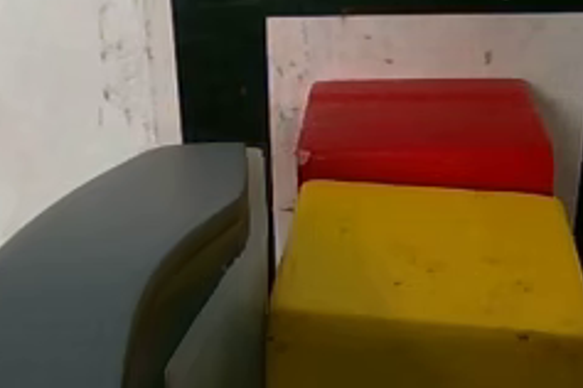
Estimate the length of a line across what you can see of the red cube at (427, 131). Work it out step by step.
Physical size ≈ 4.1 cm
Edge pixels: (300, 125), (550, 138)
Size in pixels = √((550 − 300)² + (138 − 125)²) = 250 px
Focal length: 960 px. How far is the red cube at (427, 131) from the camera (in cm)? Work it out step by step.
Depth = focal length × physical size / size in pixels = 960 × 4.1 / 250 = 15.7 cm
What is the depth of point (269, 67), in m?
0.185
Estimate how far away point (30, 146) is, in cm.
20.0
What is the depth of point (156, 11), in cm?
18.3
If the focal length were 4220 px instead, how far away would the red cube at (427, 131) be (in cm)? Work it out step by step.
Depth = focal length × physical size / size in pixels = 4220 × 4.1 / 250 = 69.2 cm
